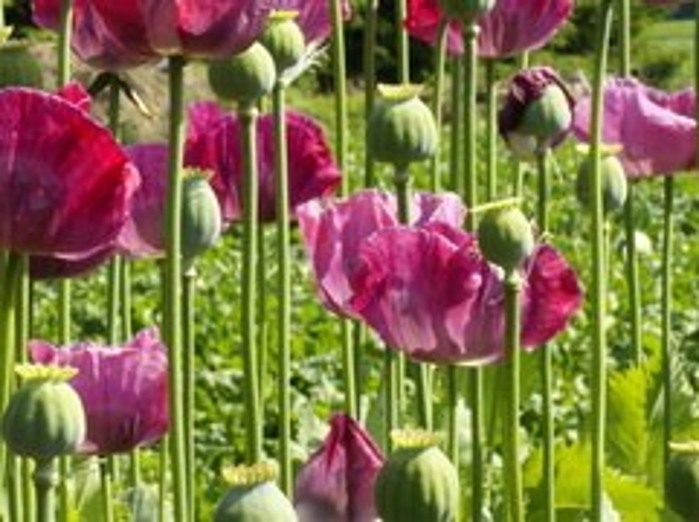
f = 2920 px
what is distance of the poppy seed pod seen at (44, 413) to the camera
I need it in m.
1.15

what is distance of the surface at (1, 213) to the camera
I need it in m.
1.18

what is distance of the green seed pod seen at (198, 216) to the camera
I need it in m.
1.37

what is distance of the surface at (236, 10) to the camera
I need it in m.
1.22

what is distance of the surface at (53, 227) to the camera
I need it in m.
1.18

what is distance of the surface at (433, 253) to the camera
I need it in m.
1.32

How far is the green seed pod seen at (198, 216) away from the poppy seed pod seen at (44, 413)? I need it in m.
0.24

